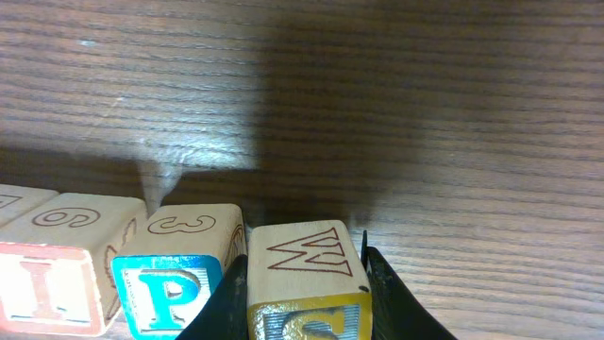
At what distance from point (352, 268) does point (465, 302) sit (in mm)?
70

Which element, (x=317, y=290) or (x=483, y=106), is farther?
(x=483, y=106)

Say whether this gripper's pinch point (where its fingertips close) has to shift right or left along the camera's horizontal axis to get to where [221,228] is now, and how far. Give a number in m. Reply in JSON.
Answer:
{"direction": "left", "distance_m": 0.024}

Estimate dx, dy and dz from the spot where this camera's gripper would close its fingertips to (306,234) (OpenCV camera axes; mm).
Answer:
(2, -15, -1)

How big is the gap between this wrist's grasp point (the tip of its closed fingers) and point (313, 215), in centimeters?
2.3

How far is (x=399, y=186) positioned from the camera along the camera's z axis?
4.09 inches

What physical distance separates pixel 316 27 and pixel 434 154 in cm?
5.5

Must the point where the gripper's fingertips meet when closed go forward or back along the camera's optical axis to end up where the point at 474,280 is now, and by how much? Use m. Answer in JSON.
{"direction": "forward", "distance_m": 0.021}

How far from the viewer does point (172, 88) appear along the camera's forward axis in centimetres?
9.4

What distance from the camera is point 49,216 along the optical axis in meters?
0.094

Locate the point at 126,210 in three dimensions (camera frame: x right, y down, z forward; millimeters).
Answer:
(-57, 14, 100)

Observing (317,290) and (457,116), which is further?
(457,116)

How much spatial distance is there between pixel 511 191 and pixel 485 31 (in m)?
0.053

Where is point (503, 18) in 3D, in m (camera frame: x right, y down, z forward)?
(0.058, -0.043, 0.086)

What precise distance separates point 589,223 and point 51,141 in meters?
0.187

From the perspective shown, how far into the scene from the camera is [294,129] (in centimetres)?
9.8

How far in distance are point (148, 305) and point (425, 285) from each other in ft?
0.317

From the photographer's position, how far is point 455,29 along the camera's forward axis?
0.287 feet

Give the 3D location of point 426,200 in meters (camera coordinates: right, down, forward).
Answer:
(0.044, 0.011, 0.105)

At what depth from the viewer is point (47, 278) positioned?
8.4cm

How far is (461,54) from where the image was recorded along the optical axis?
0.294ft

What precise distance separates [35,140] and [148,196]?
0.132 feet

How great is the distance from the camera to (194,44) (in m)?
0.090

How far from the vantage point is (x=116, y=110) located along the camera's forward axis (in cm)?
9.7
